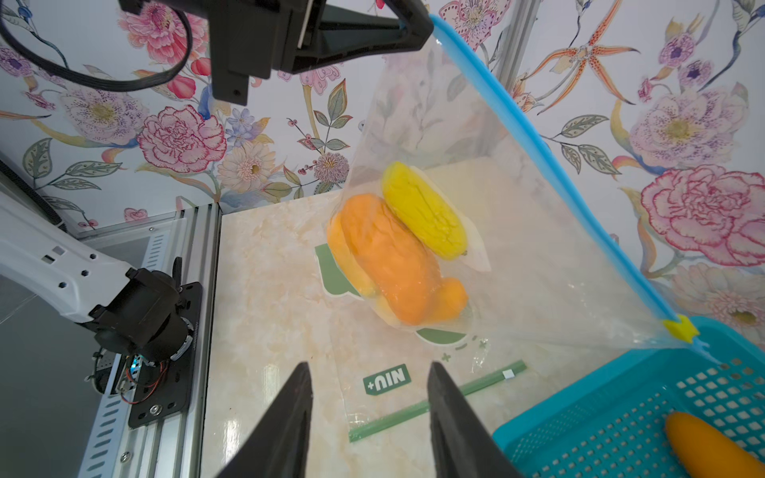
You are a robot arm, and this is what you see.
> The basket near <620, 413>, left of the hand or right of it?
right
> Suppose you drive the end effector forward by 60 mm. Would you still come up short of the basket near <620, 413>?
yes
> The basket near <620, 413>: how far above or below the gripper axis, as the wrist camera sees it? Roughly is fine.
268 mm down
